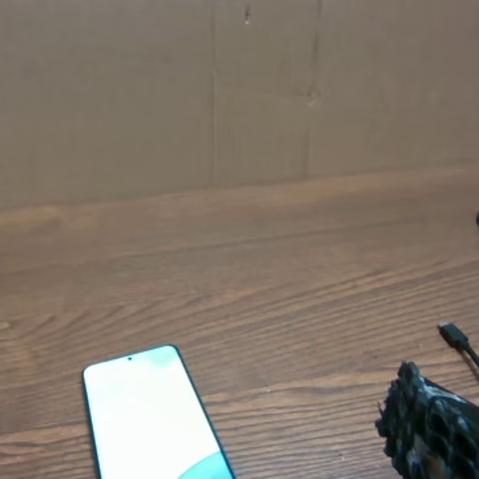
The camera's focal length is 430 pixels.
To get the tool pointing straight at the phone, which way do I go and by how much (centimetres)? 2.0 centimetres left; 16.2 centimetres down
